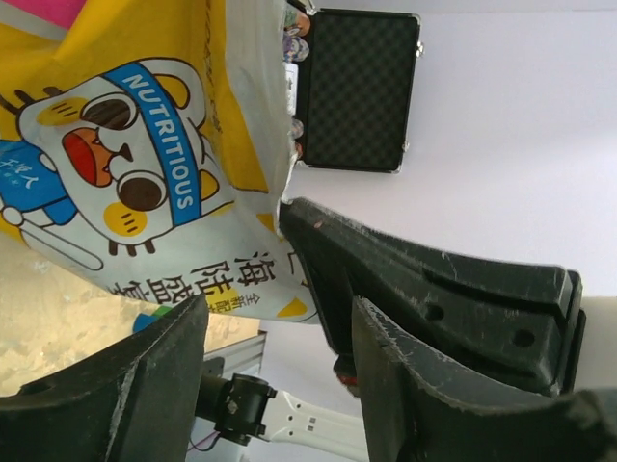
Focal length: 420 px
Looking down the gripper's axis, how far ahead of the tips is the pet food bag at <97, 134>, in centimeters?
8.9 cm or so.
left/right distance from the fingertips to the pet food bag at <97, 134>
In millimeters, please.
I'd say 91 mm to the left.
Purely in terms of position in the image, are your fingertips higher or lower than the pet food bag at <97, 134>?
In the image, the fingertips appear lower than the pet food bag at <97, 134>.
